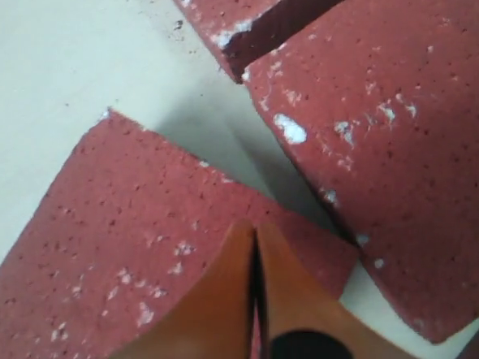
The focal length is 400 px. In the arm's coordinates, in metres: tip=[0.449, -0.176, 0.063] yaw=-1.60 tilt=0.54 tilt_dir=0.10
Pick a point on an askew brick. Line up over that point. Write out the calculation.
Askew brick: at (384, 99)
Going straight down, the gripper lands at: (260, 246)
Error right in the image ≈ 0.047 m
Error up in the image ≈ 0.054 m
Image right, in the arm's axes = (cos(yaw), sin(yaw)) = (cos(-1.60), sin(-1.60)) = (-0.029, -1.000)
Image up, in the arm's axes = (-sin(yaw), cos(yaw)) = (1.000, -0.029)
Move = error right × image right + error up × image up = 0.047 × (-0.029, -1.000) + 0.054 × (1.000, -0.029) = (0.053, -0.049) m
New position = tip + move = (0.449, -0.176) + (0.053, -0.049) = (0.502, -0.225) m
Length of the move = √(0.053² + (-0.049)²) = 0.072 m
Lined up before moving (within 0.02 m)? 0.072 ≥ 0.02, so no
